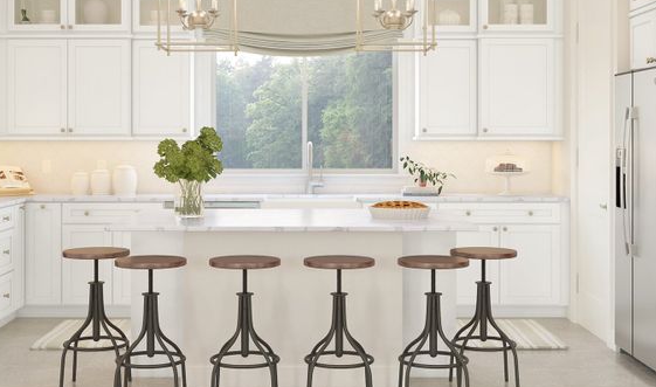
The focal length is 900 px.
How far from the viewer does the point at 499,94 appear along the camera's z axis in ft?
24.1

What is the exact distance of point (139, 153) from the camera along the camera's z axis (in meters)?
7.67

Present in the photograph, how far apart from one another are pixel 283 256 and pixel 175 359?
0.90 meters

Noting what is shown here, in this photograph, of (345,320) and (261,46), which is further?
(261,46)

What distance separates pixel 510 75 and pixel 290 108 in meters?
1.94

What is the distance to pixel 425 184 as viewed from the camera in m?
7.45

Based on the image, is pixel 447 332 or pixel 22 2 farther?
pixel 22 2

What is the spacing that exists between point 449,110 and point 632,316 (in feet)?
8.00

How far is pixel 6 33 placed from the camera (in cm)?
717

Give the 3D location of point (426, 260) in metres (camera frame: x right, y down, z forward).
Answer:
(0.51, 0.35, 4.73)

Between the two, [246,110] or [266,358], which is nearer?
[266,358]

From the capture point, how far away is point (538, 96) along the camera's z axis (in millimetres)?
7336

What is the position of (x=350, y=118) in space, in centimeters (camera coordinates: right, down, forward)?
(20, -67, 794)

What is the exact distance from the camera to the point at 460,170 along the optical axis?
7.77m

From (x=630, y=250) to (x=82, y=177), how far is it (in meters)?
4.34

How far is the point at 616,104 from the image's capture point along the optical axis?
19.1ft

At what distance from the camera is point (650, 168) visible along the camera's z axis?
5.31 m

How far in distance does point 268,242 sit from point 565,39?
3430mm

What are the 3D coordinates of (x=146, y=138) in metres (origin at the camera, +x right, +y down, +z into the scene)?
(-1.50, -0.45, 7.34)

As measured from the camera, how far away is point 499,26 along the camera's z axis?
7287mm

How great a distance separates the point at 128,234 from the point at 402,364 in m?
3.06
